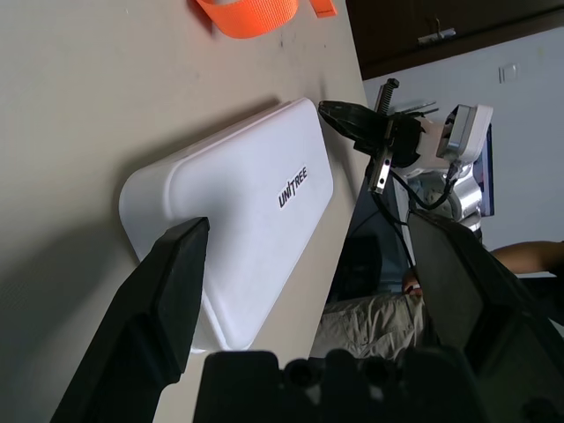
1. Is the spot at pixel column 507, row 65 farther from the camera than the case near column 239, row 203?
yes
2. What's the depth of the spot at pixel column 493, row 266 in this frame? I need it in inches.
about 3.4 in
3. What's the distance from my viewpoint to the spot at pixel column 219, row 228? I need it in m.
about 0.150 m
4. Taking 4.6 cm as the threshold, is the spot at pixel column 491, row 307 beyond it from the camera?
yes
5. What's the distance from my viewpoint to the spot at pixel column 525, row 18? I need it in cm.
about 210.7 cm
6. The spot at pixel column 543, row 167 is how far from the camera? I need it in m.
about 2.406 m
